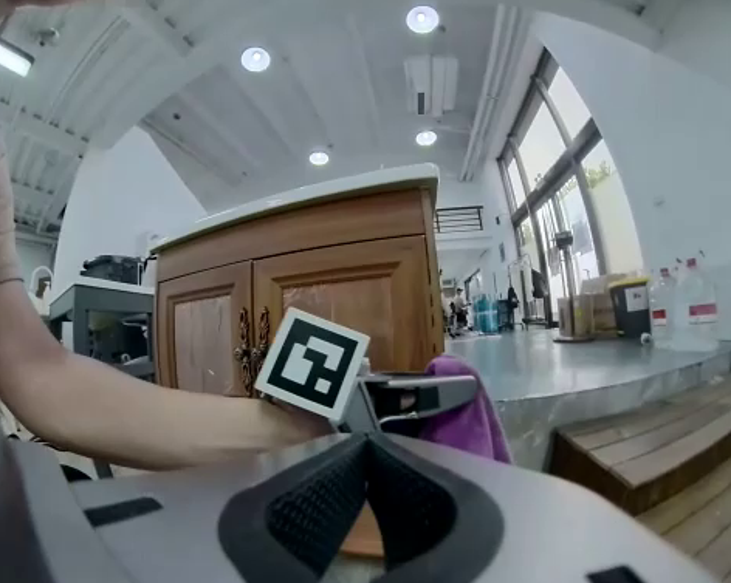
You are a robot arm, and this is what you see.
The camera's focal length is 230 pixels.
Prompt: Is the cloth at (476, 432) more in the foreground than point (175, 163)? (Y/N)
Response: Y

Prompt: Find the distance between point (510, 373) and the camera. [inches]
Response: It's 37.8 in away.

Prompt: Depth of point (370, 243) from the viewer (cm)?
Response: Close to 33.5 cm.

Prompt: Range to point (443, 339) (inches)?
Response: Roughly 11.6 in.

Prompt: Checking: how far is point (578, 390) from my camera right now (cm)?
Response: The camera is 55.3 cm from point (578, 390).

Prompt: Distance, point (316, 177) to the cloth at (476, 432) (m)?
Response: Estimated: 7.997 m.

